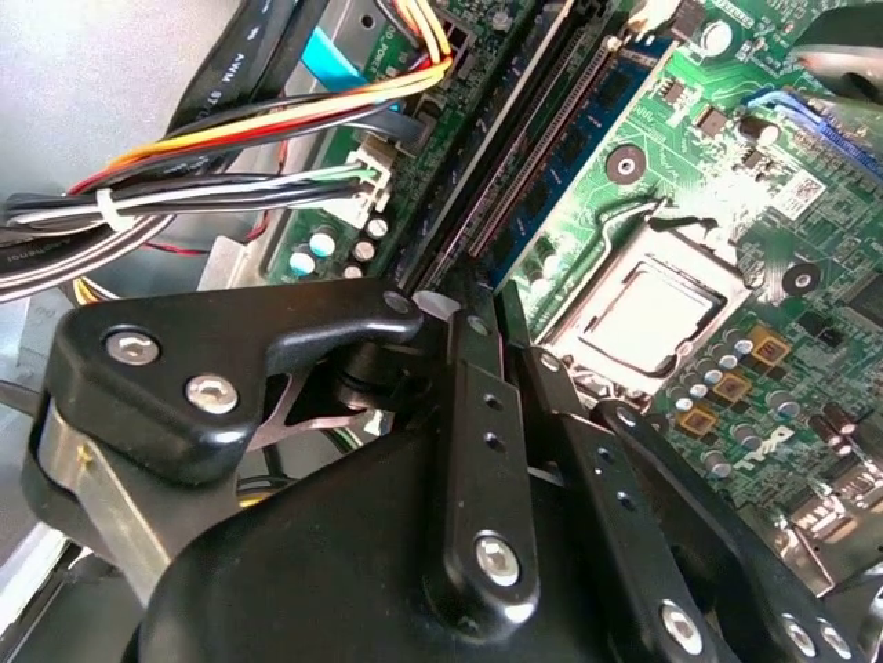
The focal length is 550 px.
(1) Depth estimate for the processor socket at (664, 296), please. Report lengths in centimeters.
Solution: I'd estimate 18.0 cm.
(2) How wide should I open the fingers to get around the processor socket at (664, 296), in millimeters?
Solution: roughly 55 mm
